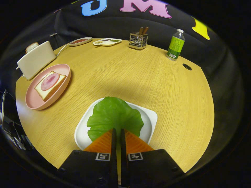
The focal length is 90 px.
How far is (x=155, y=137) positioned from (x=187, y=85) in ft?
0.79

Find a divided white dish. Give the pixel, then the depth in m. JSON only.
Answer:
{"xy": [107, 41], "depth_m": 0.425}

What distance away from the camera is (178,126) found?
160mm

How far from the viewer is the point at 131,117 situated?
0.515ft

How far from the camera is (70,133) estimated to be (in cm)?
13.5

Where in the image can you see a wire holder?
(138, 40)

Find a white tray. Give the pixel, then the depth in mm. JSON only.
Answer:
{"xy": [150, 121], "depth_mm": 163}

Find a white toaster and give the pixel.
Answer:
(36, 59)

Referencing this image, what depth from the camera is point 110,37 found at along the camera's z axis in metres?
0.55

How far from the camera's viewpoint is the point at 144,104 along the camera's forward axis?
19.5cm

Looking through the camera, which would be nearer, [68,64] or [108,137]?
[108,137]

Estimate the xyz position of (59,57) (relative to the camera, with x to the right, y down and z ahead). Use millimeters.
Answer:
(-382, -258, 346)

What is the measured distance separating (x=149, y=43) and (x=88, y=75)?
1.717 ft

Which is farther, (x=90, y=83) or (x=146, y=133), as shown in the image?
(x=90, y=83)

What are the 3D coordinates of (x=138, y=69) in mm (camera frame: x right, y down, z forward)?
(46, -93, 276)

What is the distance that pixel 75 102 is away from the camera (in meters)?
0.19

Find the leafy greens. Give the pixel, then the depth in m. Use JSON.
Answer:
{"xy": [113, 116], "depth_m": 0.157}

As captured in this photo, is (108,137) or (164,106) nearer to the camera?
(108,137)

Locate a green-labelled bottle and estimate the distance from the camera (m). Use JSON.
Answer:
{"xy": [175, 45], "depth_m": 0.276}

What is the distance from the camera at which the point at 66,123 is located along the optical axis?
149mm

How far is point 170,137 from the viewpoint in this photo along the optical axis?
5.67 inches

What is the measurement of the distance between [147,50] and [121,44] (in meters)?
0.16

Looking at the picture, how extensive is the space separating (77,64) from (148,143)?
379 mm
